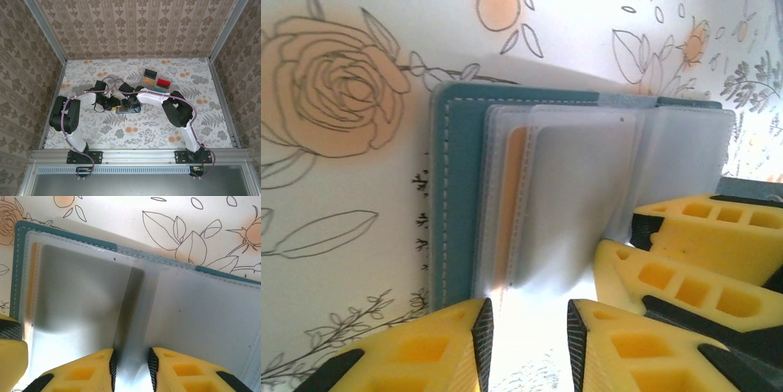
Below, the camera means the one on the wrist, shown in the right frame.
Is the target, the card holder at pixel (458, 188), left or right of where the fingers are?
Left.
